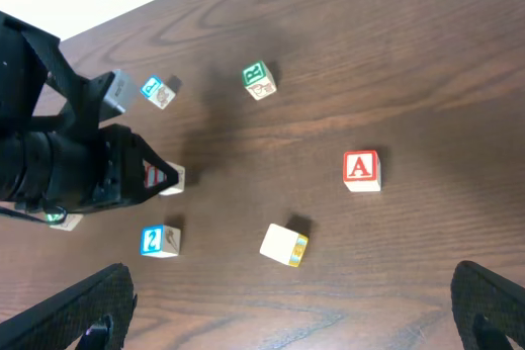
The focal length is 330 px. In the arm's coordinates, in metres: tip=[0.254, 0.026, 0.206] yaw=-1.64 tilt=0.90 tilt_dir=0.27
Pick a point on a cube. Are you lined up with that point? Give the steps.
Cube: at (361, 171)
Where the gripper would land if lowered vertically: (385, 302)
Error right in the picture ≈ -0.007 m
Error up in the picture ≈ 0.110 m
Picture right, in the arm's axes = (cos(yaw), sin(yaw)) = (cos(-1.64), sin(-1.64)) = (-0.069, -0.998)
Picture up, in the arm's axes = (-sin(yaw), cos(yaw)) = (0.998, -0.069)
Move = error right * picture right + error up * picture up = -0.007 * (-0.069, -0.998) + 0.110 * (0.998, -0.069) = (0.110, -0.001) m
Target = tip + move = (0.254, 0.026) + (0.110, -0.001) = (0.364, 0.025) m
Distance to move = sqrt(0.110^2 + (-0.001)^2) = 0.110 m
Lined up (within 0.02 m)? 0.110 >= 0.02, so no
